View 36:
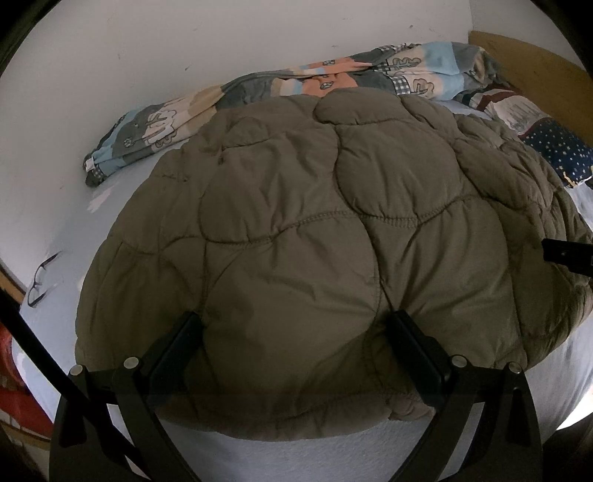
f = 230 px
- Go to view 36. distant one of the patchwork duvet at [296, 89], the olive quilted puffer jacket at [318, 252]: The patchwork duvet
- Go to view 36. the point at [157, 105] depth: 74.5 centimeters
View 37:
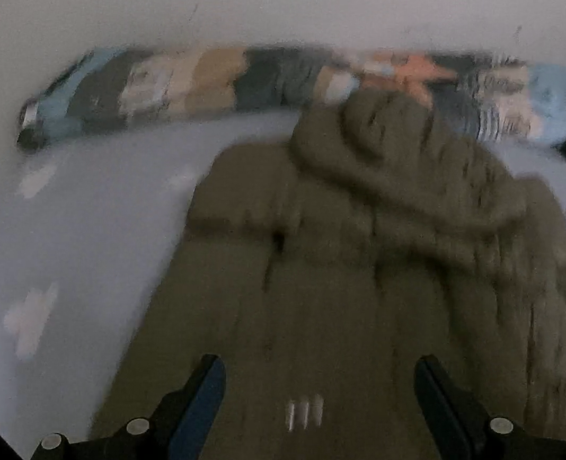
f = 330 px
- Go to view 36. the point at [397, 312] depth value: 9.4 centimeters
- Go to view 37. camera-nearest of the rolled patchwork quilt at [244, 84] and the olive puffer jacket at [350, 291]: The olive puffer jacket
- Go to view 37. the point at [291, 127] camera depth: 64.9 centimeters
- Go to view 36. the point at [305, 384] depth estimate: 8.6 centimeters
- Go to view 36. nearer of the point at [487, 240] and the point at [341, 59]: The point at [487, 240]
